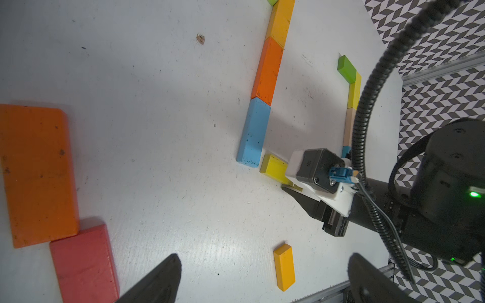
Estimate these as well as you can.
| lateral gap from the fingertips to the red block at x=81, y=254 | 14 centimeters left |
| the red block at x=81, y=254 distance from viewpoint | 14 centimeters |
| gripper aim correction toward the blue block at x=258, y=111 | 0 centimeters right / 4 centimeters up |
| the yellow block at x=283, y=254 offset from gripper (L/R) | 5 centimeters right |
| claw tip to the orange block at x=271, y=55 distance | 25 centimeters |
